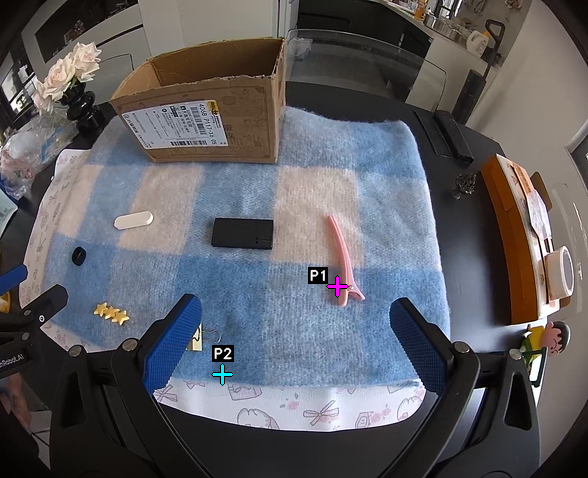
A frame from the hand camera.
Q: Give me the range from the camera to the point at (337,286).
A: 22.2 cm.
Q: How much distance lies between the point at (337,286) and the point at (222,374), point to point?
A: Just about 14.2 cm.
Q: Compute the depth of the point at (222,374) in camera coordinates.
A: It's roughly 17.1 cm from the lens.
